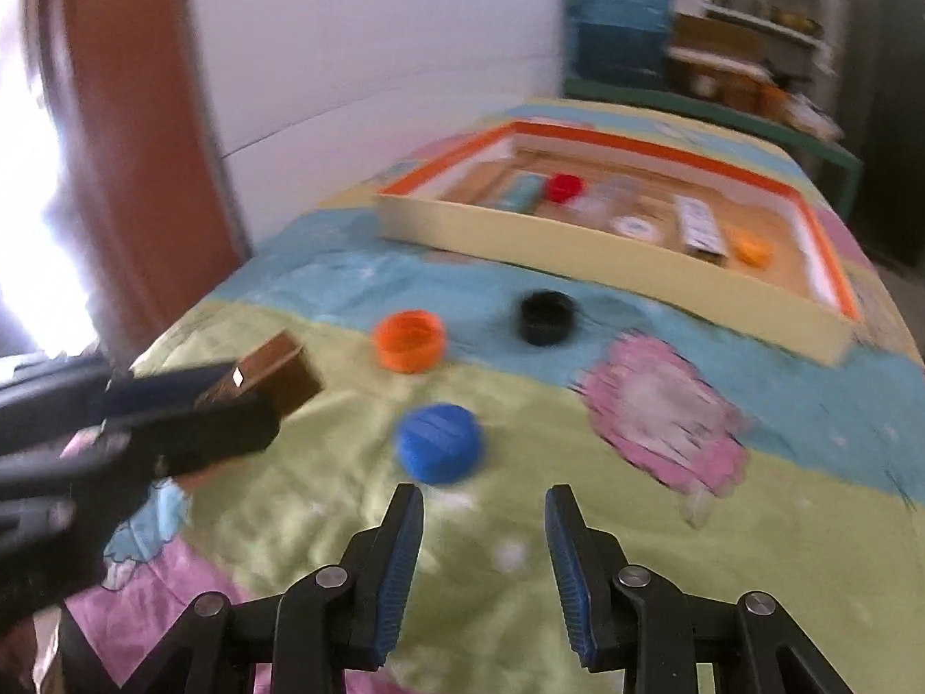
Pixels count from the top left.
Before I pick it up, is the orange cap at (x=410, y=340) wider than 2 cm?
yes
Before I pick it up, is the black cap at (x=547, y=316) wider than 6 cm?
no
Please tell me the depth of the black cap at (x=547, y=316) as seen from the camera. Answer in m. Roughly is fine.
0.19 m
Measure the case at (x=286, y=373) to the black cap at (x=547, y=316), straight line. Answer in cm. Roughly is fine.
12 cm
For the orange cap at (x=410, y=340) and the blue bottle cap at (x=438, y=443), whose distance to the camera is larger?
the orange cap
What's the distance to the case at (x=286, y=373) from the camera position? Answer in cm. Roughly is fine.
12 cm
